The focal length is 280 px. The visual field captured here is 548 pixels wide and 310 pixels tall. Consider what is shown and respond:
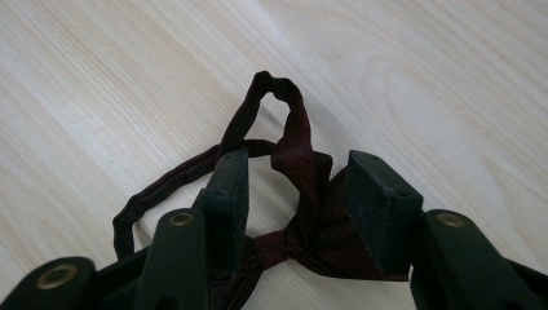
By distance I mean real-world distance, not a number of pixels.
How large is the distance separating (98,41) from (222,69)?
0.251 ft

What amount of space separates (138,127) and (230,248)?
11.4cm

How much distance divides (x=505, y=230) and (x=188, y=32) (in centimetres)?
20.5

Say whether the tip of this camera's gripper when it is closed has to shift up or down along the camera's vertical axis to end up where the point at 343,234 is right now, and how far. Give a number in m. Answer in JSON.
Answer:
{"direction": "down", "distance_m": 0.028}

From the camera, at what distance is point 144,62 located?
16.2 centimetres

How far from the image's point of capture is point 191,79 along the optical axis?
0.526 ft

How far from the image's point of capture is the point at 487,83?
6.06 inches

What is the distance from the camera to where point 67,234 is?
154mm

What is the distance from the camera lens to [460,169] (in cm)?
15.0

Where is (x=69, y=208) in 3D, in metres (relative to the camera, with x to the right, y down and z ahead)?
(-0.114, 0.030, 0.155)

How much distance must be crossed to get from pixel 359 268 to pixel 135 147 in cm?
13.1

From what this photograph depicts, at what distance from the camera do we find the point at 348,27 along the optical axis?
160 millimetres

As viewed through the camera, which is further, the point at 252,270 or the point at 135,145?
the point at 135,145

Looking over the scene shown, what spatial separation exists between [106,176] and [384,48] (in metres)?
0.17

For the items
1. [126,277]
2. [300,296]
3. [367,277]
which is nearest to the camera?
[126,277]

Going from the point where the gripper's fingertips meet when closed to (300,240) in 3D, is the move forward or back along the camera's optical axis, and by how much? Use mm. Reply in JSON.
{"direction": "forward", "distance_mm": 18}

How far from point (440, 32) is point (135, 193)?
7.60 inches

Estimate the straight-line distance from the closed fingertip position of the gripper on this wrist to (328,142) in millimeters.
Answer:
49

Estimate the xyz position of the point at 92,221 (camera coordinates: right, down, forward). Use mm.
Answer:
(-100, 37, 154)

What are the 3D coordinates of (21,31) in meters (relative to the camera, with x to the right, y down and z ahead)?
(-0.151, -0.074, 0.167)

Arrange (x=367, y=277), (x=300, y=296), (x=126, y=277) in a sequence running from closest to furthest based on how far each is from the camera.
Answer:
(x=126, y=277), (x=367, y=277), (x=300, y=296)

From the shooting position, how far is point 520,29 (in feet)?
0.51

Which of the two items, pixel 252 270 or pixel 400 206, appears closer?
pixel 400 206

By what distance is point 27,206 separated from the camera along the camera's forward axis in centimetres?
15.6

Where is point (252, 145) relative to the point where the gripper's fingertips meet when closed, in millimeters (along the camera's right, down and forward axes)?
(-20, -12, 37)

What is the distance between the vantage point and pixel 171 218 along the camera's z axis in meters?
0.07
